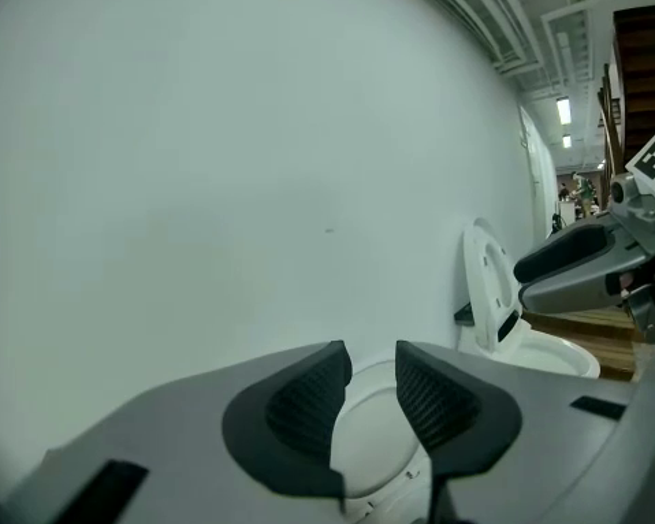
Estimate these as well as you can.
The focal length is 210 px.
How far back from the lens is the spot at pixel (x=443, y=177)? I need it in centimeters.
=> 75.5
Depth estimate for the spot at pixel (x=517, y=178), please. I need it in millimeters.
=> 1356
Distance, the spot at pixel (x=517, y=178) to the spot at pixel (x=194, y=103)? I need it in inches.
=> 93.6
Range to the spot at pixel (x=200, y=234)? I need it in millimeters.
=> 412
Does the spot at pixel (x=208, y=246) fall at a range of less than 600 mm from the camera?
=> yes
